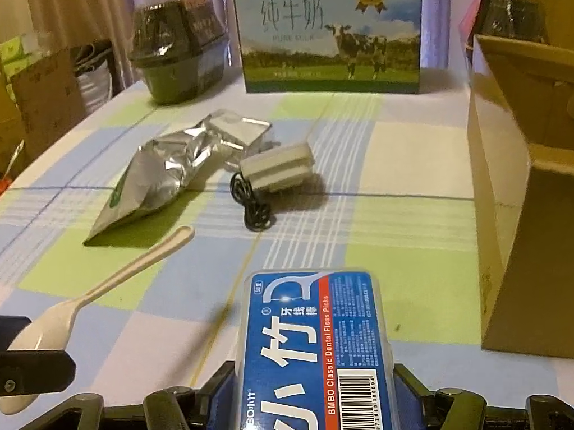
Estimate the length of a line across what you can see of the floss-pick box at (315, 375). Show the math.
True size ≈ 4.7 cm
Edge pixels: (238, 373), (393, 378)
Size in pixels = sqrt((393 - 238)^2 + (378 - 373)^2) = 155 px
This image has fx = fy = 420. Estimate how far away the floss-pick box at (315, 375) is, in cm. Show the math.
Distance from the camera = focal length * true size / size in pixels = 420 * 4.7 / 155 = 12.7 cm
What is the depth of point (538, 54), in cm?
37.3
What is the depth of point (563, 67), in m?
0.371
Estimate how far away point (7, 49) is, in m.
1.035
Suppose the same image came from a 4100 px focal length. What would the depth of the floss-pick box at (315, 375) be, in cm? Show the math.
Distance from the camera = focal length * true size / size in pixels = 4100 * 4.7 / 155 = 124.3 cm
